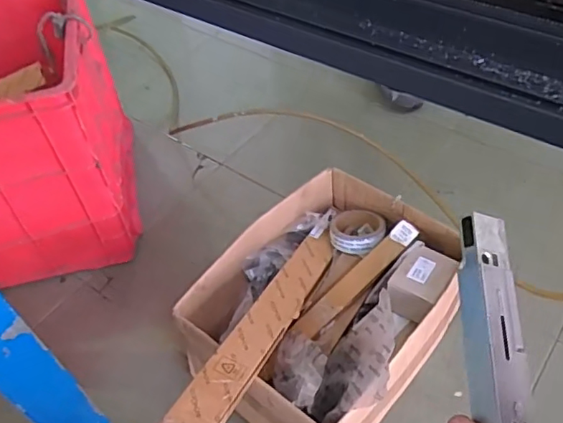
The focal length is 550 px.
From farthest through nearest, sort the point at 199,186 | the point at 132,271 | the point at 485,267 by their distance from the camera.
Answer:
the point at 199,186 → the point at 132,271 → the point at 485,267

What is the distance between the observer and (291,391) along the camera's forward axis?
758mm

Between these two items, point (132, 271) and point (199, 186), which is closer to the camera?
point (132, 271)

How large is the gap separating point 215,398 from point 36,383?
0.241 m

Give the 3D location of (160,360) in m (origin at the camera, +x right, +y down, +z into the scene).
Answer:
(-0.221, 0.273, 1.027)

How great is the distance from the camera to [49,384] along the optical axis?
526mm

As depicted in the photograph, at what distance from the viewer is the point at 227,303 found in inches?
37.96

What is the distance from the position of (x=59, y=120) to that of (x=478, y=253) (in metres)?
0.761

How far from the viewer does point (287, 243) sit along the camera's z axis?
101.3cm

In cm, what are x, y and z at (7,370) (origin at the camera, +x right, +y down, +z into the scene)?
(-23.0, 13.4, 47.8)

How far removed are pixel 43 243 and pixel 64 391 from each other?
1.820ft

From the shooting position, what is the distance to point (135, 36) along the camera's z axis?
1739 mm

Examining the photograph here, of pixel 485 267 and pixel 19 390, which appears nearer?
pixel 485 267

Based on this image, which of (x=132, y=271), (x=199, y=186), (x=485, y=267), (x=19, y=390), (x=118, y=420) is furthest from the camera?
(x=199, y=186)

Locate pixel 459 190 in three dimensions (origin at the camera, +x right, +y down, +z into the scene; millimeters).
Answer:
(425, -51, 1285)

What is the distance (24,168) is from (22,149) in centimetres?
4.3

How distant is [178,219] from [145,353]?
0.313m

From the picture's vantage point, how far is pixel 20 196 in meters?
0.977

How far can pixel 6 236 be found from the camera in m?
1.018

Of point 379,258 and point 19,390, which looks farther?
point 379,258

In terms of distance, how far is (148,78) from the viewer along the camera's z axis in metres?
1.567

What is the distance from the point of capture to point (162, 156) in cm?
139.7

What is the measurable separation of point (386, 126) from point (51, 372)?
1.077 meters
